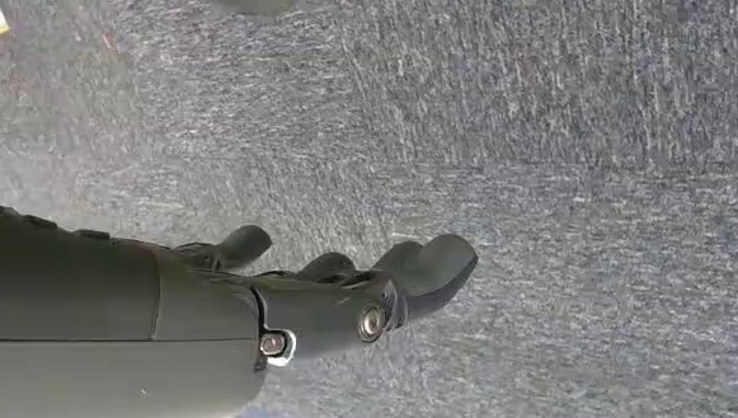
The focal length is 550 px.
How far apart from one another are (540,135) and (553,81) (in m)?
0.07

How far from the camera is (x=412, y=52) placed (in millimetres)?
663

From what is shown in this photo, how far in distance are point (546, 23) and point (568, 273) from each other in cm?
31.3

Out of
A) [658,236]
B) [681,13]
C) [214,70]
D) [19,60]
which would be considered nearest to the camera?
[681,13]

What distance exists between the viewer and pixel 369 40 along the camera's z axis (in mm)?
684

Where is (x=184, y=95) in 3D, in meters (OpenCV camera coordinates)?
(-0.322, -0.197, 0.925)

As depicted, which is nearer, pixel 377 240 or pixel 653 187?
pixel 653 187

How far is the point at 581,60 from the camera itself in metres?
0.57

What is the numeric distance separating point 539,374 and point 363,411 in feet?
1.35

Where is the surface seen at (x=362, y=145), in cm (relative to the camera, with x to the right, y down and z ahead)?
(-1.1, -9.0, 77.7)

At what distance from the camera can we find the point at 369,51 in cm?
69.3

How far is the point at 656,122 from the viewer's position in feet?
1.86

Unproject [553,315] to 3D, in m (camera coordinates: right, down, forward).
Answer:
(0.241, 0.140, 0.758)

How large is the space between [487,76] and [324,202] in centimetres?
34.8

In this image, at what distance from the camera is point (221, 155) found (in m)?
0.95

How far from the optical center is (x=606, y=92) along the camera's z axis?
1.888 ft

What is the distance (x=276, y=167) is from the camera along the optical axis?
0.89 metres

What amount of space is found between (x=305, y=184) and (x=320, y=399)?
1.721 ft

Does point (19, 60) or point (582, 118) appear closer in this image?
point (582, 118)

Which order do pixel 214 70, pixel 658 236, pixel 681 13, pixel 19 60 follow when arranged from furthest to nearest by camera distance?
pixel 19 60, pixel 214 70, pixel 658 236, pixel 681 13

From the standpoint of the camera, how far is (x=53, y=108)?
1192mm

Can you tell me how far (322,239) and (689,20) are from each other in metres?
0.60

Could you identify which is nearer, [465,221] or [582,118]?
[582,118]
